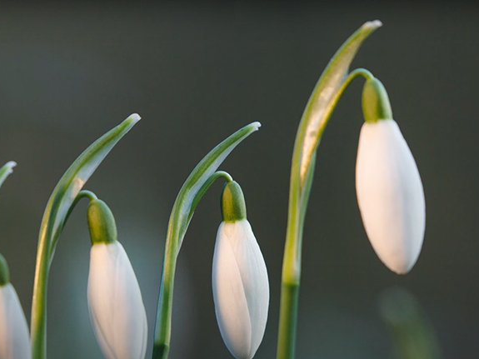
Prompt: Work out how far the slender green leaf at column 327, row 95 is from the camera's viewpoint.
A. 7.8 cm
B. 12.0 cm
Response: B.

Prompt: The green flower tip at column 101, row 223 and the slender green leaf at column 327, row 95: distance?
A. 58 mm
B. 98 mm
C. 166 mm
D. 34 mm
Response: D.

